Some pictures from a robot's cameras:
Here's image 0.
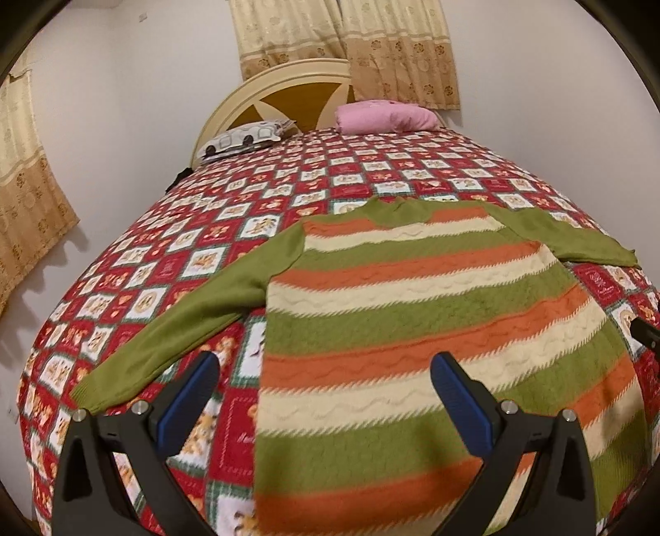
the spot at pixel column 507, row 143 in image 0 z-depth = 1421 millimeters.
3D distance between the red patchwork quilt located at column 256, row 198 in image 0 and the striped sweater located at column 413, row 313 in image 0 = 516 millimeters.
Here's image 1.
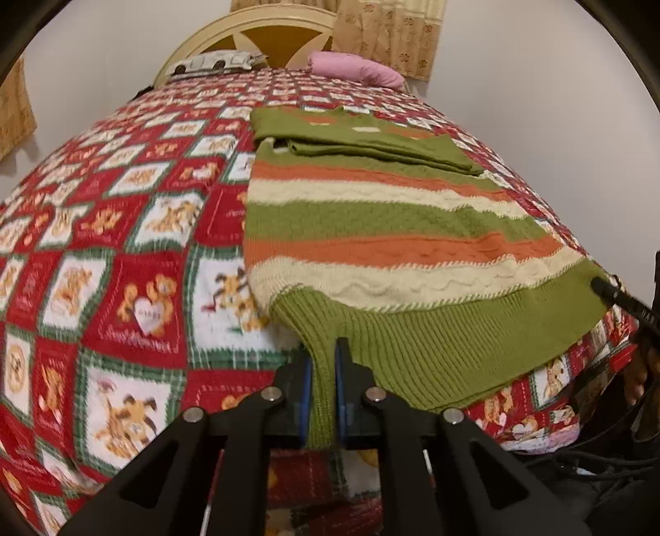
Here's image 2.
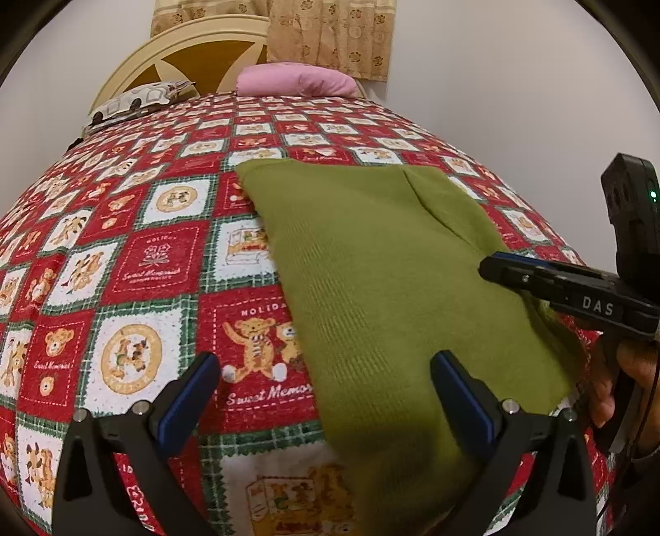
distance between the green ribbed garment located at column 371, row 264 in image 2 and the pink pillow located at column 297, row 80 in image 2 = 1084 millimeters.
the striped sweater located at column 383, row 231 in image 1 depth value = 210 millimeters.
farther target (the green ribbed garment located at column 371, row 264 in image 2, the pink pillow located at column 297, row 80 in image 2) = The pink pillow.
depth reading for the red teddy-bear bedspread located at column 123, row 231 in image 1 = 186 millimeters.
